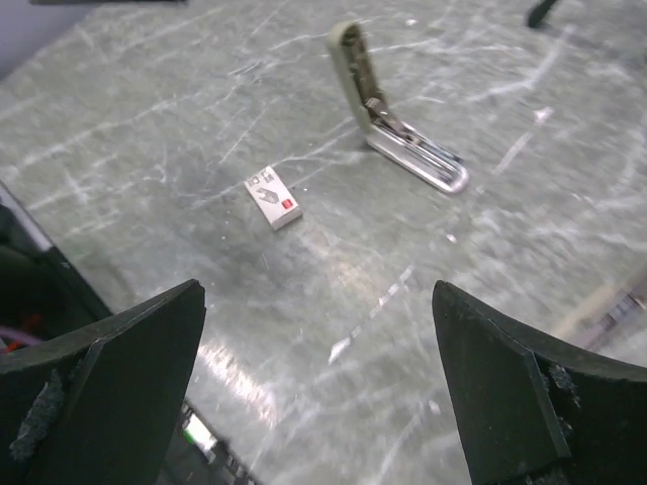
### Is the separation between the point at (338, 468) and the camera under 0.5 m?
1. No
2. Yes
2

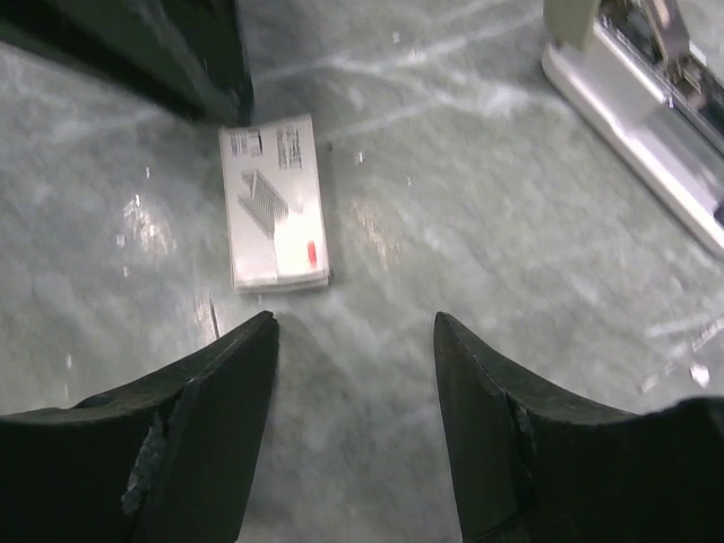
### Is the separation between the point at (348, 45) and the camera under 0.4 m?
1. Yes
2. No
1

